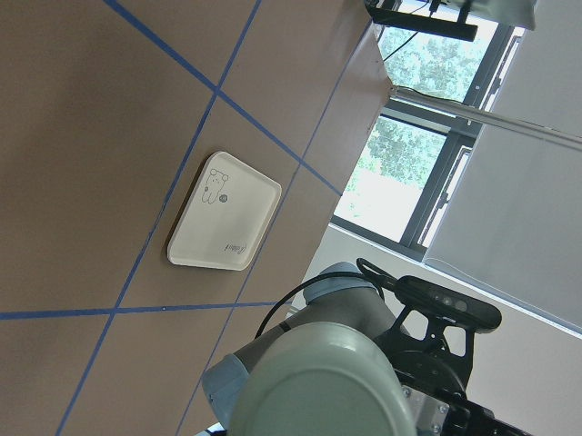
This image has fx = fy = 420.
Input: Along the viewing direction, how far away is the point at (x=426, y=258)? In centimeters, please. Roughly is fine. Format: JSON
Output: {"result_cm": 240}
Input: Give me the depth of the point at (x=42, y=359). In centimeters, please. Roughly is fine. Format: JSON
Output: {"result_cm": 60}
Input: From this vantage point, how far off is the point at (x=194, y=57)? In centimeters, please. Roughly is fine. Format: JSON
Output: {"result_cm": 62}
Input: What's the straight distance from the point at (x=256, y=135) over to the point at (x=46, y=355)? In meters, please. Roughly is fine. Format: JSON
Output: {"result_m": 0.52}
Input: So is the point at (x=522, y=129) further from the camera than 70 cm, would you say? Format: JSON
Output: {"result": true}
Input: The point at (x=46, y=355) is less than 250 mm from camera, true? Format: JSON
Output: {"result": false}
